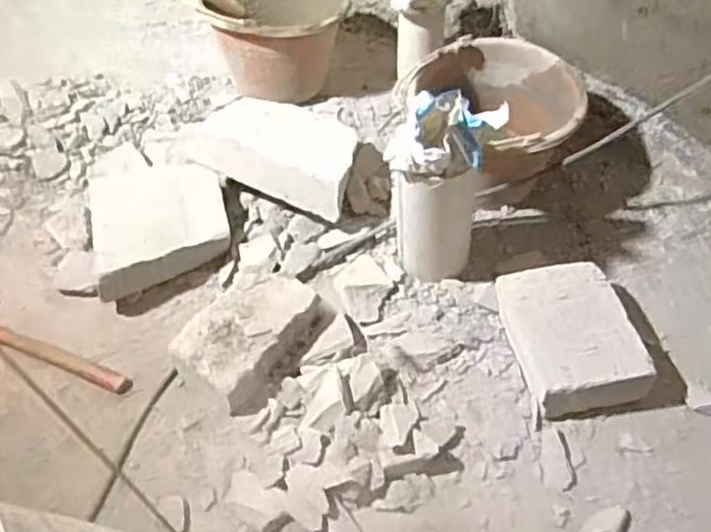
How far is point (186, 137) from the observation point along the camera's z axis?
1266 millimetres

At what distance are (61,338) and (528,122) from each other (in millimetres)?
861

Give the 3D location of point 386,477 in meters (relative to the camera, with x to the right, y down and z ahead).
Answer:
(0.039, 0.264, 0.888)

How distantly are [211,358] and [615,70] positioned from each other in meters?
0.905

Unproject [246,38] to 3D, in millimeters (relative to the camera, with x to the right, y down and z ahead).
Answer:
(-195, -410, 1205)

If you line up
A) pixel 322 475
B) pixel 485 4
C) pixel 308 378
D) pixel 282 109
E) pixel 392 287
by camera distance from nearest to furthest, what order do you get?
pixel 322 475 < pixel 308 378 < pixel 392 287 < pixel 282 109 < pixel 485 4

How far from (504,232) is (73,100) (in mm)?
855

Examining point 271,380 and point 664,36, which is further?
point 664,36

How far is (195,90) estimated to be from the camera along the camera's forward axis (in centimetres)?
138.0

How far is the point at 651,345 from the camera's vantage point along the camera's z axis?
101.3 cm

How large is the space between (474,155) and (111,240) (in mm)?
557

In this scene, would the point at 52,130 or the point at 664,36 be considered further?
the point at 52,130

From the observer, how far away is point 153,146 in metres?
1.260

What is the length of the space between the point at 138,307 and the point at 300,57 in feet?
1.725

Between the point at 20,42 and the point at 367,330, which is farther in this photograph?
the point at 20,42

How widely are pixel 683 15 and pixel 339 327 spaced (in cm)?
76.3

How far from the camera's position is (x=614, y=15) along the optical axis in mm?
1208

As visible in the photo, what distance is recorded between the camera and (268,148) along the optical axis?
107.2cm

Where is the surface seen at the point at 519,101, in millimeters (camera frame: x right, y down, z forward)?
(295, -298, 1220)

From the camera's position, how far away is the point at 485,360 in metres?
1.002

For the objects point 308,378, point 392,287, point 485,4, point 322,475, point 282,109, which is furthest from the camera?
point 485,4

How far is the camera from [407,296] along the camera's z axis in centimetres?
107.5

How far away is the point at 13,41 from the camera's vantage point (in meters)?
1.479
